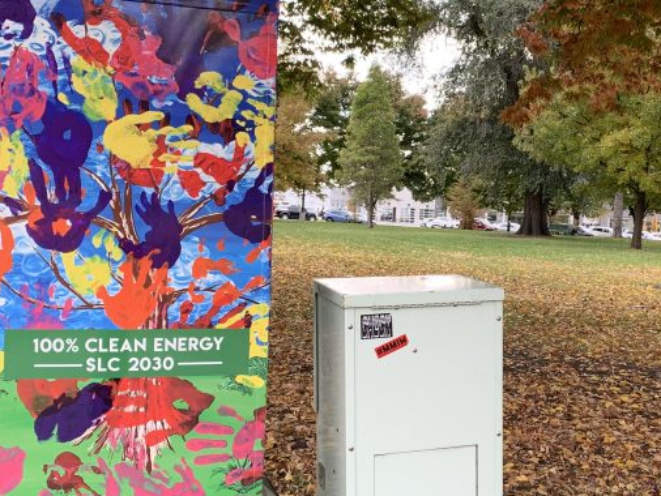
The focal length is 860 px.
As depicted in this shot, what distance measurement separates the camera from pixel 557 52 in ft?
30.7

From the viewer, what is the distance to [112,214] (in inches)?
114

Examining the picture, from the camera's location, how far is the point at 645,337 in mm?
10472

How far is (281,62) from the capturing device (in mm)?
13199

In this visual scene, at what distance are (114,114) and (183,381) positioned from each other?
885 mm

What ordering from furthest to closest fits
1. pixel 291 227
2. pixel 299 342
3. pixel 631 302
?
pixel 291 227 → pixel 631 302 → pixel 299 342

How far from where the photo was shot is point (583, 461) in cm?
565

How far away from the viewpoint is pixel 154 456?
298 cm

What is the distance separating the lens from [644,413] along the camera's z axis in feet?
22.5

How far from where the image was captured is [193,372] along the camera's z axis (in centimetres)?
294

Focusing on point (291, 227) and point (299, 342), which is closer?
point (299, 342)

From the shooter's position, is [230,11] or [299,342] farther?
[299,342]

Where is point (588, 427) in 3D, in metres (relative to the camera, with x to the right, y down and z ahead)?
(1.98, 1.39, 6.42)

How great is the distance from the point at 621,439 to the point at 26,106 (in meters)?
4.86

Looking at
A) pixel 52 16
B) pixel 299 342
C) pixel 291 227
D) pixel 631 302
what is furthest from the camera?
pixel 291 227

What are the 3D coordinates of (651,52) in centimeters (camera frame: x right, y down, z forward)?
(345, -212, 900)

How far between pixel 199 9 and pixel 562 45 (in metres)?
6.52

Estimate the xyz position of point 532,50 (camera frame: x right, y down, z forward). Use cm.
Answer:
(208, -204, 876)

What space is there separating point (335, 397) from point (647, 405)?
4890 mm

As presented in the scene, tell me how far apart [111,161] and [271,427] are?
384cm

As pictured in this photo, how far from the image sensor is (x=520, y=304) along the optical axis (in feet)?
43.6

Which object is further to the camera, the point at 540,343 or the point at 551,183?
the point at 551,183

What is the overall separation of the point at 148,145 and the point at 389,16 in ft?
32.6
